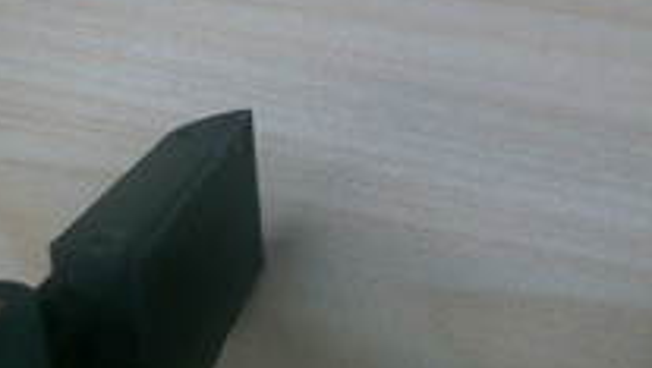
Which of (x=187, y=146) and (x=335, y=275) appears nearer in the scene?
(x=187, y=146)

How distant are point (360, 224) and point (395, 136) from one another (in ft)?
0.05

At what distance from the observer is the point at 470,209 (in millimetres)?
106

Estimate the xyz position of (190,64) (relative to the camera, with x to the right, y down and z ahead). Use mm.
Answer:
(-23, -21, 125)

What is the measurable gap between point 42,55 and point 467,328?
0.09 m

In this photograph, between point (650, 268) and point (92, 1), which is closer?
point (650, 268)

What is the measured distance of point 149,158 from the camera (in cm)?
8.0

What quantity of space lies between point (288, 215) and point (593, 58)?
0.06m

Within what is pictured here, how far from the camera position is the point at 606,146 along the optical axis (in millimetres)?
107

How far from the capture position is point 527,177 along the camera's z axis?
107 millimetres

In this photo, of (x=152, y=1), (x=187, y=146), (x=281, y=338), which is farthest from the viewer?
(x=152, y=1)

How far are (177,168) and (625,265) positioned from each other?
0.07 meters

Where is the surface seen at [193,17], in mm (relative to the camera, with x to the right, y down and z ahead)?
(-24, -31, 129)

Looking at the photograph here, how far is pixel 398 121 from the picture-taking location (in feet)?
0.38

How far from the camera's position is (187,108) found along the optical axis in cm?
12.1

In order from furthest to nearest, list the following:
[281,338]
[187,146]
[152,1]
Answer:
[152,1]
[281,338]
[187,146]

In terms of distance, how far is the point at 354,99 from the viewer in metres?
0.12

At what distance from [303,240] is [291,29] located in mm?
40

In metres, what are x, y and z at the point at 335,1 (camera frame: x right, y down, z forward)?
(0.002, -0.034, 0.126)

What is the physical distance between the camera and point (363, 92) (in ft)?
0.39

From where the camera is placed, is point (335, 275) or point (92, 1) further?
point (92, 1)

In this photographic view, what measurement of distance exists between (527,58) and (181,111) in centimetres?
6.0

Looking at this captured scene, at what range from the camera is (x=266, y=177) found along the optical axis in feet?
0.38
